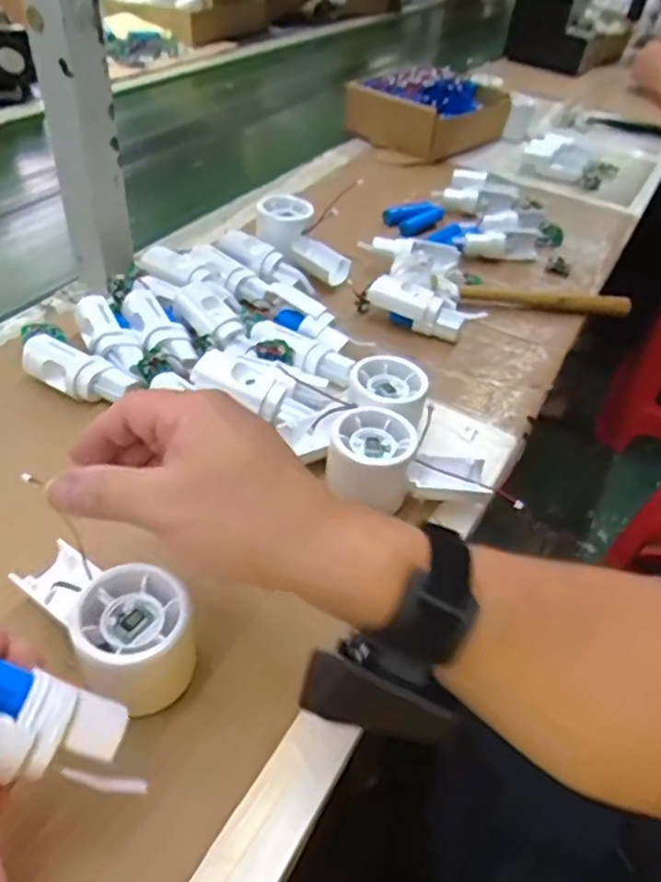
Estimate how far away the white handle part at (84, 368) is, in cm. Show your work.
Endpoints: (23, 344), (124, 394)
Real size ≈ 8.7 cm
Apparent size = √((124 - 23)² + (394 - 344)²) = 113 px
Focal length ≈ 650 px
Depth = focal length × real size / apparent size = 650 × 8.7 / 113 = 50.0 cm
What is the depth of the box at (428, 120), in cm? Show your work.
Endpoints: (345, 114), (509, 114)
Real size ≈ 25.7 cm
Apparent size = 509 - 345 = 164 px
Depth = focal length × real size / apparent size = 650 × 25.7 / 164 = 101.9 cm
